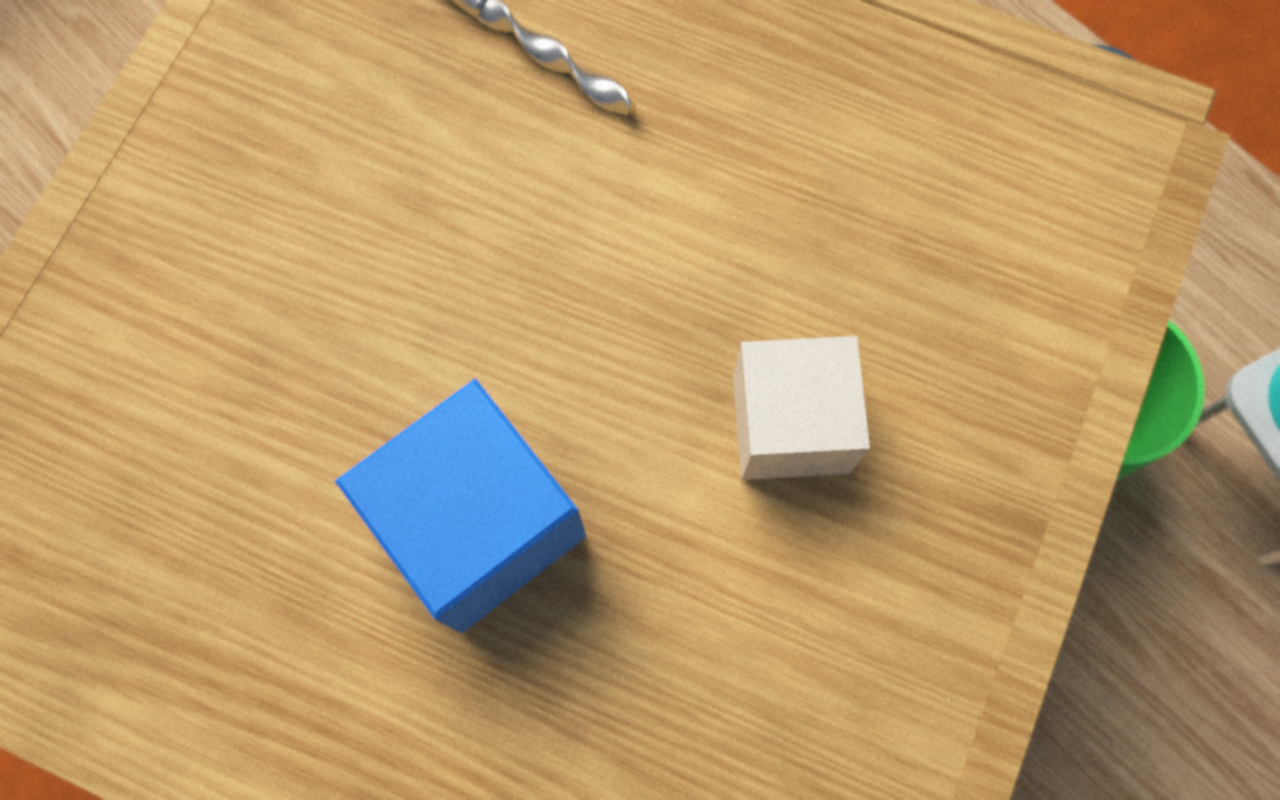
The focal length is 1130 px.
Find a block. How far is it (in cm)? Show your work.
Position in the image: (463, 507)
Edges: (393, 560), (534, 454)
Apparent size = sqrt((534 - 393)^2 + (560 - 454)^2) = 176 px
Actual size ≈ 4.2 cm
Distance from the camera = focal length * actual size / apparent size = 1130 * 4.2 / 176 = 27.0 cm
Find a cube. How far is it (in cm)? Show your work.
Position in the image: (799, 407)
Edges: (797, 339), (804, 475)
Apparent size = sqrt((804 - 797)^2 + (475 - 339)^2) = 136 px
Actual size ≈ 3.8 cm
Distance from the camera = focal length * actual size / apparent size = 1130 * 3.8 / 136 = 31.6 cm
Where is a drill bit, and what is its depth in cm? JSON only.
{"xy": [552, 55], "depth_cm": 34.8}
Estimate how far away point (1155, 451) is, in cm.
53.3
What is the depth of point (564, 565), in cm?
31.1
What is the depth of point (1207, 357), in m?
0.626
